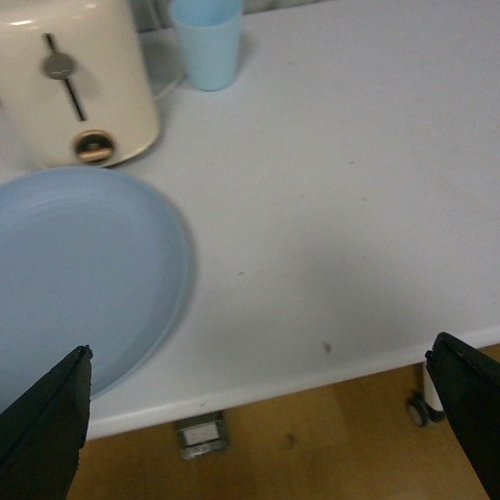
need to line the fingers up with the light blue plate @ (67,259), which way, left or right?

left

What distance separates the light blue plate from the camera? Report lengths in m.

approx. 0.368 m

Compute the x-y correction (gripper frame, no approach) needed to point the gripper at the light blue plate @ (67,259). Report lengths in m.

left by 0.135 m, then down by 0.118 m

